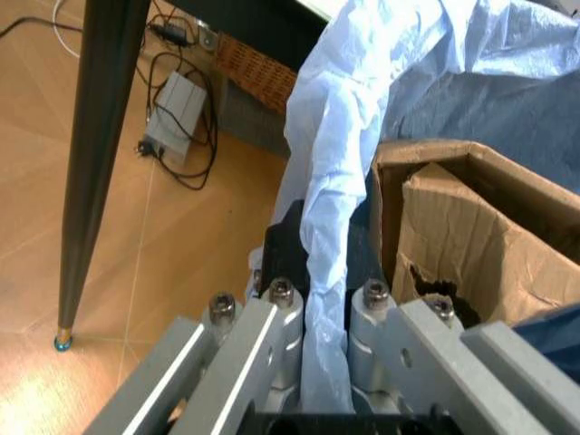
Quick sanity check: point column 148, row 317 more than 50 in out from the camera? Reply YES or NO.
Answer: NO.
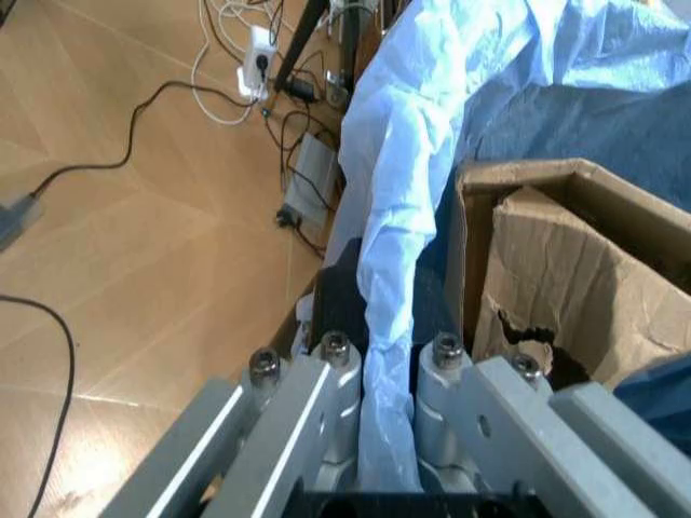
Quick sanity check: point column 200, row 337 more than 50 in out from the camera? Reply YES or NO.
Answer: NO.
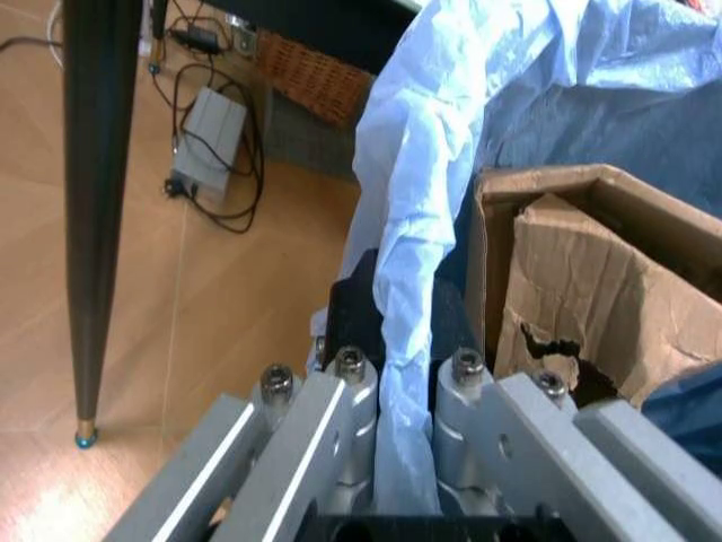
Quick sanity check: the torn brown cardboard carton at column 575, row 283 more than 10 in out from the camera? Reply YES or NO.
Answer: NO.
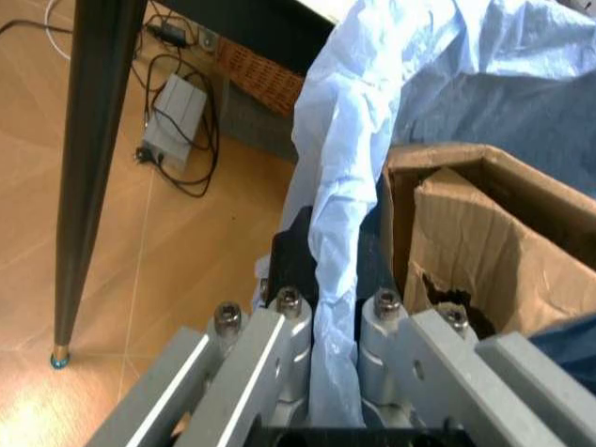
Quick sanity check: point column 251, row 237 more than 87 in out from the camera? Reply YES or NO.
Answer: NO.
